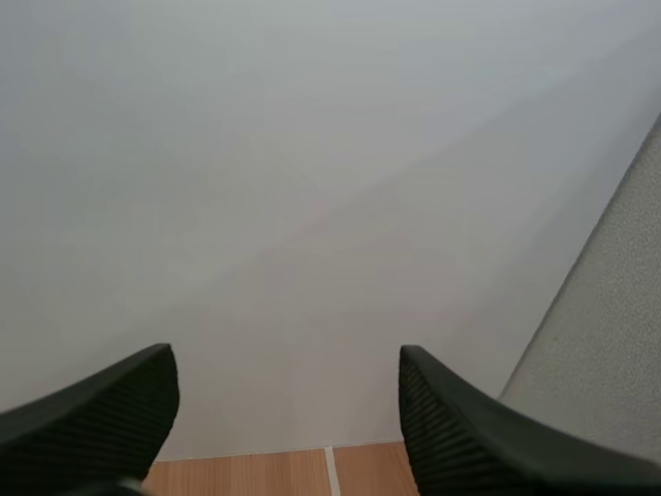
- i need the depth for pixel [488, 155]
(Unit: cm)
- ~36.9 centimeters
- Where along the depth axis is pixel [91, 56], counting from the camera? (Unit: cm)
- ~27.0 centimeters
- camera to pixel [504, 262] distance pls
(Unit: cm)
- ~45.6 centimeters
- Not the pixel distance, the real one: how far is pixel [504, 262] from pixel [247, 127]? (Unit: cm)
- ~31.9 centimeters
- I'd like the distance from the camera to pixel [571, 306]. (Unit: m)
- ~0.492 meters
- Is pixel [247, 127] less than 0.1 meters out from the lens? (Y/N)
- N
